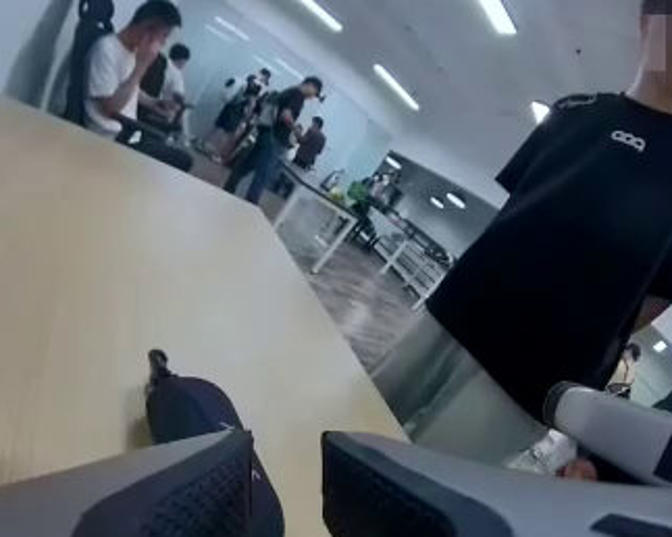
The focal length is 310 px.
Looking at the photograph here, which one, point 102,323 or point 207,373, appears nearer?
point 102,323

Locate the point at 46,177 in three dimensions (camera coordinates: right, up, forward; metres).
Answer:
(-0.455, 0.152, 0.369)

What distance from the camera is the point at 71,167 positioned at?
0.440 meters

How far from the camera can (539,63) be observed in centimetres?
305.4

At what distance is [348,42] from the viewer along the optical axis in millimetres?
4741

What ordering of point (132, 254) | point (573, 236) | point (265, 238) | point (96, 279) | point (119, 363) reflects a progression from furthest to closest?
point (265, 238)
point (573, 236)
point (132, 254)
point (96, 279)
point (119, 363)

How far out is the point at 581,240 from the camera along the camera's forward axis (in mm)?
453

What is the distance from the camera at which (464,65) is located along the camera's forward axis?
4205mm

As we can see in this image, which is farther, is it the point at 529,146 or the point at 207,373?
the point at 529,146

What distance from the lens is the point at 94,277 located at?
29.8cm

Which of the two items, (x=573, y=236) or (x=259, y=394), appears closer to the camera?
(x=259, y=394)

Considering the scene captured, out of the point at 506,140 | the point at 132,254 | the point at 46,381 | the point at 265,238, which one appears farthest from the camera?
the point at 506,140

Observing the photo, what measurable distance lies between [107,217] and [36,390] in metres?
0.326

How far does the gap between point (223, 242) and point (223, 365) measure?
0.335 metres

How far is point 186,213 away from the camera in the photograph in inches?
23.85

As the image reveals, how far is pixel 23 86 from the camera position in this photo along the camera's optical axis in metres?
0.863

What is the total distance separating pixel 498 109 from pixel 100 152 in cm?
557.5

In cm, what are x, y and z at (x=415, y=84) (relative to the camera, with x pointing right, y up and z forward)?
(152.3, 337.9, 537.4)

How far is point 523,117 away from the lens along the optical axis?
4268mm

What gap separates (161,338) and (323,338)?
0.990 feet

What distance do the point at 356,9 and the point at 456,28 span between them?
5.814 ft

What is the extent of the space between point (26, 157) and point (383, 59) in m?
6.013

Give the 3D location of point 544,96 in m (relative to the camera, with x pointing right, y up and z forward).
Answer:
(2.725, 2.186, 3.497)
